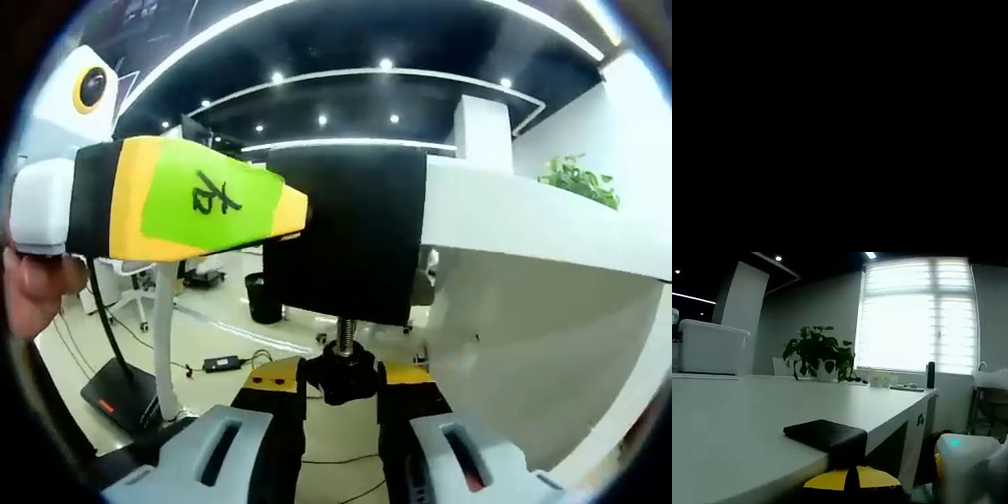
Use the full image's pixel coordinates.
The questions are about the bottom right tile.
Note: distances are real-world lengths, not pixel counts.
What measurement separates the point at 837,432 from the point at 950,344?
2.37 meters

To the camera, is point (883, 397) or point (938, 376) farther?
point (938, 376)

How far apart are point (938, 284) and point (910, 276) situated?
1.476 feet

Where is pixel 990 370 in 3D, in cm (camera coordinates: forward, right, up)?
(170.6, 183.7, 10.1)

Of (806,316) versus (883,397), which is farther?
(806,316)

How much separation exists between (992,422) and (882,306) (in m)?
2.14

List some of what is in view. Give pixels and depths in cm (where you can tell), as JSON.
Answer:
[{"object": "white counter", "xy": [680, 437]}, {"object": "black clamp fixture", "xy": [825, 434], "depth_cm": 13.7}]

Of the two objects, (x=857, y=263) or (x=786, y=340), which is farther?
(x=786, y=340)

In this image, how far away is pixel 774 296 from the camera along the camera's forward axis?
3.92 m

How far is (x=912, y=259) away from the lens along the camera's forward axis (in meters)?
2.27

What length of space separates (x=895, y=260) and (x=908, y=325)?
1176mm

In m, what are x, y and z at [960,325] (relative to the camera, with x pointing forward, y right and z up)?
(1.931, 1.541, 0.696)

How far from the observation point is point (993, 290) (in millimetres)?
1630

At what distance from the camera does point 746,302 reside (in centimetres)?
274.5

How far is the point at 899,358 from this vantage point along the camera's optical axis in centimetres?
236.2

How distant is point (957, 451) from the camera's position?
0.10 m

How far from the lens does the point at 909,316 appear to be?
2301 millimetres

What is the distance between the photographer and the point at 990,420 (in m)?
1.41
